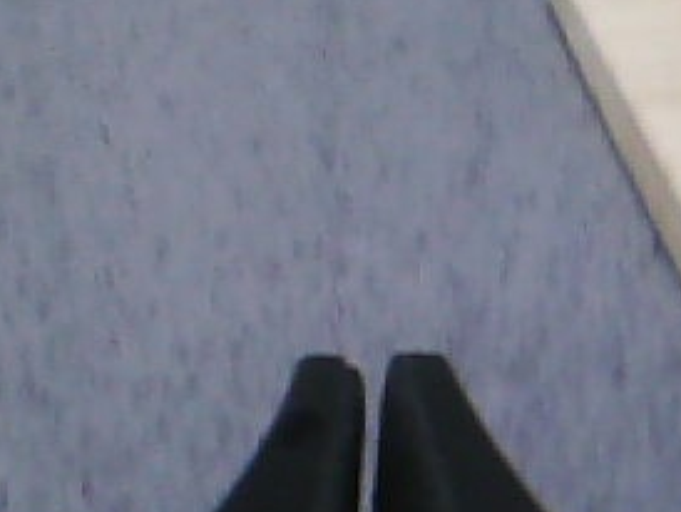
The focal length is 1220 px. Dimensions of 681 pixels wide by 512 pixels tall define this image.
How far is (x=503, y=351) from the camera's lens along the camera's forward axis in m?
0.253

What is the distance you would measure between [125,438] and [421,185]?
10.7 centimetres

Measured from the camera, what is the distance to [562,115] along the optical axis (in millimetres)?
337

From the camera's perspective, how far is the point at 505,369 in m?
0.249

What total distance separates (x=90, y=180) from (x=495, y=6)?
0.161m

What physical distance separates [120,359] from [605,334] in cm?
9.9

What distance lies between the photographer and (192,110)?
344 millimetres

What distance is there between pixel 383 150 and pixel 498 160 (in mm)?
30

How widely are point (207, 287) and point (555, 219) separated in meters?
0.084

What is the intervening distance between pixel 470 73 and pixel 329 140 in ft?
0.191

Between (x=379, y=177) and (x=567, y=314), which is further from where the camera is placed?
(x=379, y=177)

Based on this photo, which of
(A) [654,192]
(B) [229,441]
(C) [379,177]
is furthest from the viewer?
(C) [379,177]

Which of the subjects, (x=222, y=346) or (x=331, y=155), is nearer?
(x=222, y=346)

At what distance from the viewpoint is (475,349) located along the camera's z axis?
254 millimetres

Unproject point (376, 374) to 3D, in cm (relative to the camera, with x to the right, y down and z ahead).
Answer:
(0.3, 1.0, 10.9)

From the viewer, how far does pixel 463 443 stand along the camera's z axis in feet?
0.317

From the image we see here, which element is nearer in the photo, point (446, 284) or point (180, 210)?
point (446, 284)

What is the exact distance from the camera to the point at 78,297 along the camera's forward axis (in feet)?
0.892

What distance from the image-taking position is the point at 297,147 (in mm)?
324

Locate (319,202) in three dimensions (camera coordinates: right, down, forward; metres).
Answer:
(-0.005, -0.013, 0.302)

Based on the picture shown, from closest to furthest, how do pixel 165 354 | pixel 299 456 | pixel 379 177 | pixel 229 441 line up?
pixel 299 456 < pixel 229 441 < pixel 165 354 < pixel 379 177

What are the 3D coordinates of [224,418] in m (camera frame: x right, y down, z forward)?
(-0.022, 0.030, 0.238)

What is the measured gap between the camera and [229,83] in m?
0.358
